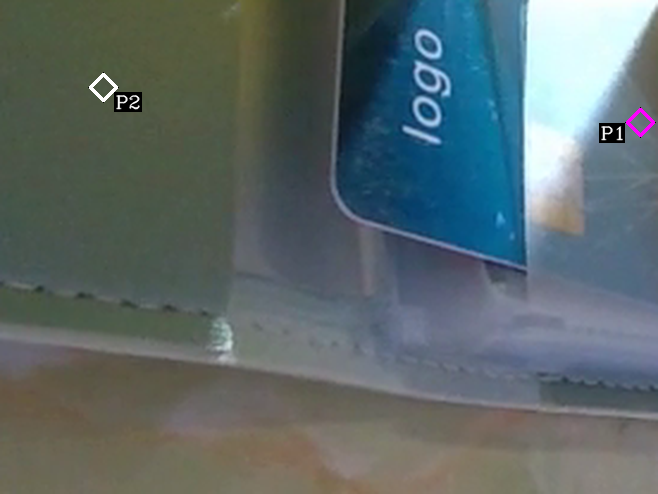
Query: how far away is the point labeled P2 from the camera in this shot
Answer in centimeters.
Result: about 7.1 cm
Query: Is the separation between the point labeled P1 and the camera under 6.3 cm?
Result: no
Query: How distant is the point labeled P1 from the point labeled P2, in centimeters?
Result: about 6.1 cm
